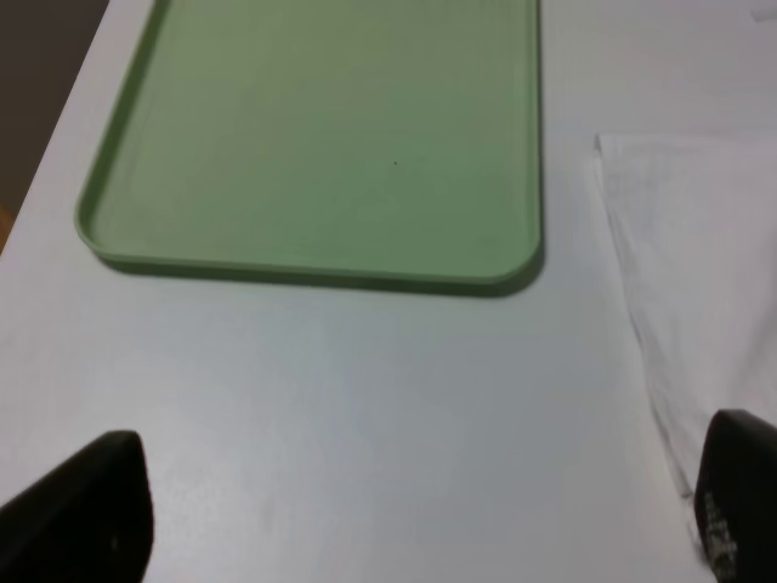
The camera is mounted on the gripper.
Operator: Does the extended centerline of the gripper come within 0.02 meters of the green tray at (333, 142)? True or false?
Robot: false
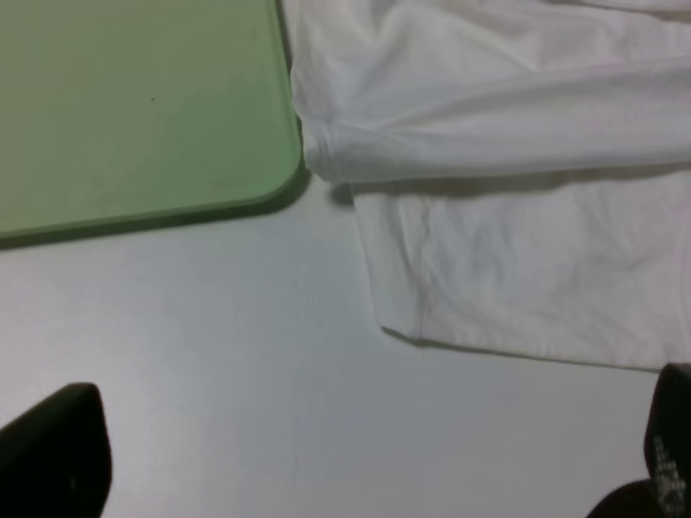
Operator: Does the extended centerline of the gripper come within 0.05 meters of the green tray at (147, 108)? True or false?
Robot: false
